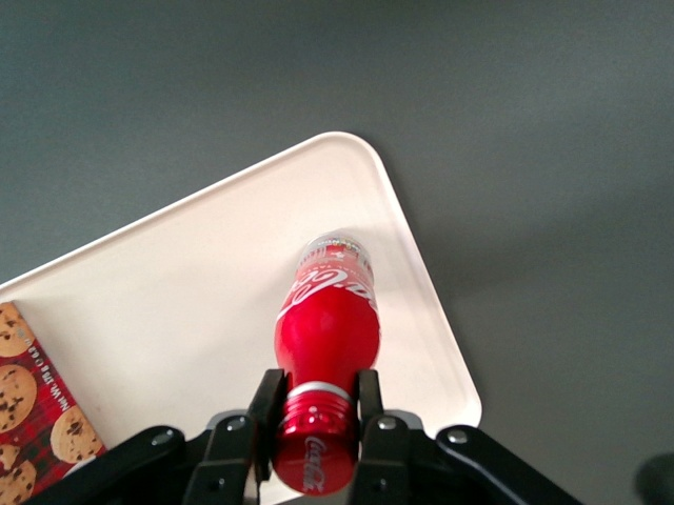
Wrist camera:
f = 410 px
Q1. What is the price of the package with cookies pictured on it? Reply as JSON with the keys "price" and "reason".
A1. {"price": null, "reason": "The price can't be told from the photo."}

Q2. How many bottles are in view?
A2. Just one

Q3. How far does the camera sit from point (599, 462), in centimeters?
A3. 32.8

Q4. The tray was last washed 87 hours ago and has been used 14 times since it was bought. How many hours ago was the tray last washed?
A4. The tray was last washed 87 hours ago.

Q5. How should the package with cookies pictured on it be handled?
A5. Gently, without squeezing or crushing it

